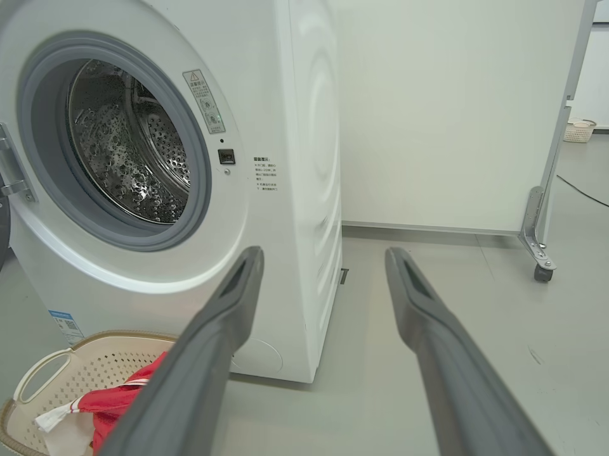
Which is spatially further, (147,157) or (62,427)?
(147,157)

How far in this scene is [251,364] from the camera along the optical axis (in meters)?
0.57

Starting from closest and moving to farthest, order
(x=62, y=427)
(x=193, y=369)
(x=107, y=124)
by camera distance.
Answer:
(x=193, y=369) < (x=62, y=427) < (x=107, y=124)

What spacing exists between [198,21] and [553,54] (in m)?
0.83

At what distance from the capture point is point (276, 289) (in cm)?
47.7

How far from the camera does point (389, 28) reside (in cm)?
81.1

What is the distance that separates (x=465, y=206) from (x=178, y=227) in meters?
0.82

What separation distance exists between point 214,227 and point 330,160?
0.32 meters

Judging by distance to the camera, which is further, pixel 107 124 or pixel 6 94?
pixel 107 124

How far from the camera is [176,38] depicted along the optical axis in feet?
1.24

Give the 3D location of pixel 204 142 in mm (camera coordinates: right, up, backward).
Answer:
(-134, 113, -430)

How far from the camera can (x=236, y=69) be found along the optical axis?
36.6cm

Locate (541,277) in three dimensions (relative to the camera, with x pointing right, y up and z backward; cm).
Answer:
(64.8, -13.4, -81.6)

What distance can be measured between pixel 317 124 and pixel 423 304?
49.5 centimetres

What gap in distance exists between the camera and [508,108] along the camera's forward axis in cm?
80.7

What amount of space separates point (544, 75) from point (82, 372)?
3.917 ft

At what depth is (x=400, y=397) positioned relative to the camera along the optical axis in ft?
1.79

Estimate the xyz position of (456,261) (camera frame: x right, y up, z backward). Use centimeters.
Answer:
(47.6, -10.5, -95.6)

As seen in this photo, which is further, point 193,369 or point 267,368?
point 267,368

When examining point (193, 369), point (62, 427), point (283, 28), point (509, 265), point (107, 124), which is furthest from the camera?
point (509, 265)

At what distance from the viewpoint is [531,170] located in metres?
0.85

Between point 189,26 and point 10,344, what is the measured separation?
35.19 inches

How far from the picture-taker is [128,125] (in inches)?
29.96
